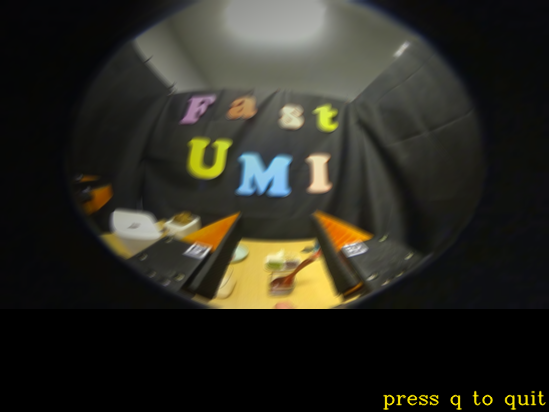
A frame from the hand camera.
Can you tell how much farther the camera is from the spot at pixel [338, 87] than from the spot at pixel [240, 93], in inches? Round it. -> Approximately 38 inches
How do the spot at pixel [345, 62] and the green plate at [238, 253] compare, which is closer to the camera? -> The green plate at [238, 253]
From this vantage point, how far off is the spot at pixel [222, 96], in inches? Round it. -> Approximately 42 inches
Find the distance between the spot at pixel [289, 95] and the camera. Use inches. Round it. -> Approximately 47 inches
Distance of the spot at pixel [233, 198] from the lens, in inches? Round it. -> Approximately 34 inches
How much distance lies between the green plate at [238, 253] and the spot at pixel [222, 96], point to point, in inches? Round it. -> Approximately 52 inches
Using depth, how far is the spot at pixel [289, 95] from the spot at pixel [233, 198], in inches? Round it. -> Approximately 44 inches
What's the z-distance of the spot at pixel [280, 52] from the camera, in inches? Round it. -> Approximately 62 inches
